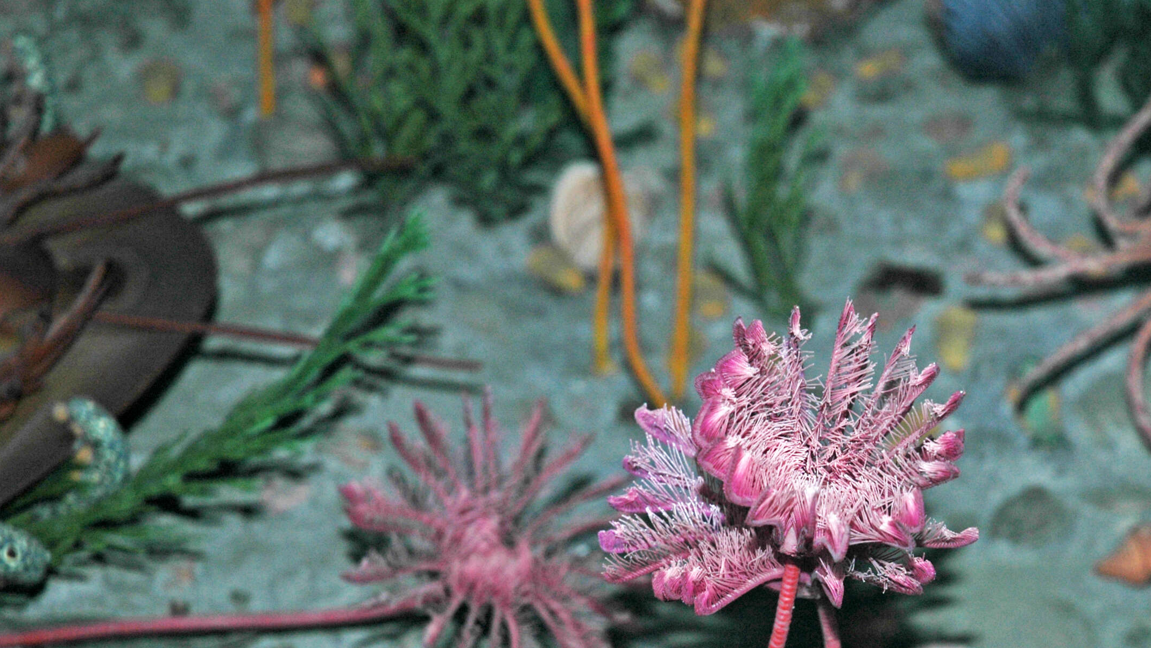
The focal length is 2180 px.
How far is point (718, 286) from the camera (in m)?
0.778
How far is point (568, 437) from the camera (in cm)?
72.4
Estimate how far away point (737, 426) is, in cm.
48.7
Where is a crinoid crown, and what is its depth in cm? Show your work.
Pixel: (789, 475)
Edges: (598, 536), (961, 397)
Span in the image = √((961 - 598)² + (536 - 397)²) = 389 px
Physical span ≈ 8.9 cm
Depth = focal length × physical span / span in the image = 2180 × 8.9 / 389 = 49.9 cm
